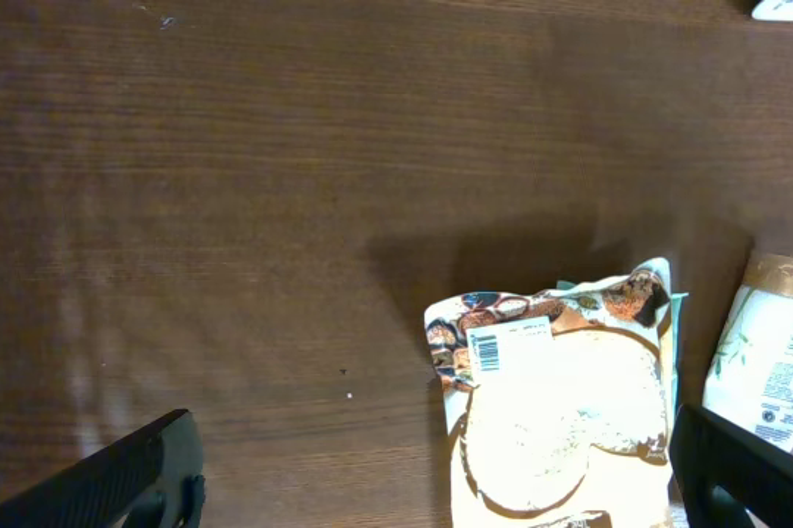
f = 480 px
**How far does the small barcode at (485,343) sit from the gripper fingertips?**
The fingertips are 18.5 cm from the small barcode at (485,343).

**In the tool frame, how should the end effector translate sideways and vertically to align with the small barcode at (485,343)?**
The alignment correction needed for the small barcode at (485,343) in the gripper frame is 2.8 cm to the right and 9.0 cm down.

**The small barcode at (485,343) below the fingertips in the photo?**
No.

